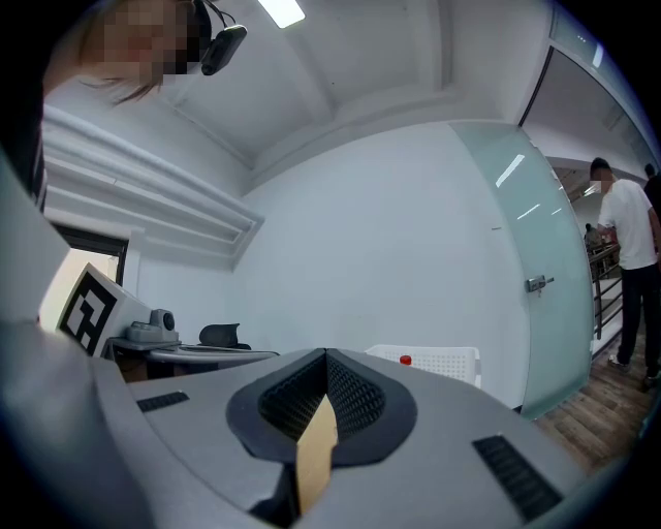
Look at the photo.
Question: So how far away from us is the basket at <443, 363> in this picture in metres?
Answer: 0.400

Question: How far from the camera would you say the point at <313, 290> is in metres?
Answer: 1.183

Question: Please determine how far apart the point at <185, 254> and the basket at <443, 363> are. (Unit: metres)
Answer: 1.876

Question: Which is farther from the spot the photo was taken from, the point at <249, 235> or the point at <237, 324>?
Answer: point at <249, 235>

Question: Need the closer of the point at <327, 127> and the point at <374, 288> to the camera.
Answer: point at <374, 288>

Question: What's the camera's distance to the point at <185, 254> in metres?
Answer: 1.138

